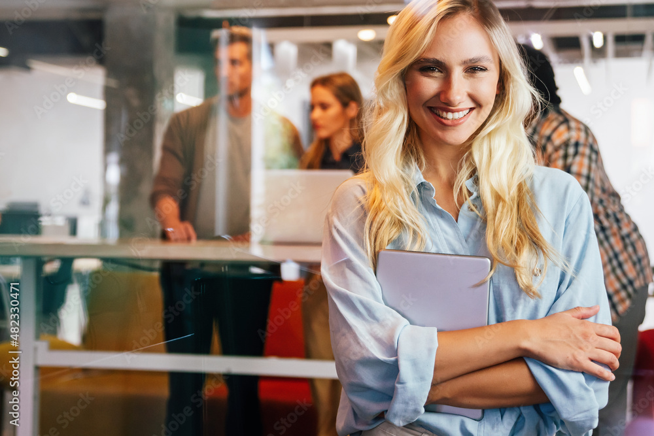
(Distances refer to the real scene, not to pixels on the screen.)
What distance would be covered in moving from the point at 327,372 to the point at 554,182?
123 centimetres

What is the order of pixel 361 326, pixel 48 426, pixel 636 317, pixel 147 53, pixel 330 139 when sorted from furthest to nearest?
1. pixel 147 53
2. pixel 330 139
3. pixel 636 317
4. pixel 48 426
5. pixel 361 326

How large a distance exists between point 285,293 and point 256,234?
2.72 meters

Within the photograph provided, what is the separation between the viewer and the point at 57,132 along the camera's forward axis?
234 inches

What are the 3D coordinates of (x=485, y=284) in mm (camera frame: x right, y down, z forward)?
(278, 116, 905)

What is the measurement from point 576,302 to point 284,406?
165cm

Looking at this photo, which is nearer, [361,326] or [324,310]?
[361,326]

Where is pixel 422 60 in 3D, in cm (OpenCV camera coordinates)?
(19, -31, 101)

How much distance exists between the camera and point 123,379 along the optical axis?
205 cm

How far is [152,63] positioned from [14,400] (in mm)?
4298

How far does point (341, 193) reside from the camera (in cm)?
108

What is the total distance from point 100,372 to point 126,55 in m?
4.29

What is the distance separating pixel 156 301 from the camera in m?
2.23

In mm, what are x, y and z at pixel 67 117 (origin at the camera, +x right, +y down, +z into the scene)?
(-2976, -1146, 5906)

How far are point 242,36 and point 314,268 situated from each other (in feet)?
13.1

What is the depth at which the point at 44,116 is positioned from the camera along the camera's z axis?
604 centimetres

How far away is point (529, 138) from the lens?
204cm

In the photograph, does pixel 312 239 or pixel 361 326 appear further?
pixel 312 239

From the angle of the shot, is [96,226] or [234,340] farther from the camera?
[96,226]

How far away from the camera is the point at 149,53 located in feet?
17.8

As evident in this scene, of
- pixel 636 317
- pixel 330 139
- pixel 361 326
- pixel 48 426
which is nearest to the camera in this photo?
pixel 361 326

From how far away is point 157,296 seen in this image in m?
2.23

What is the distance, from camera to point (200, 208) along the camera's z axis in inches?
203
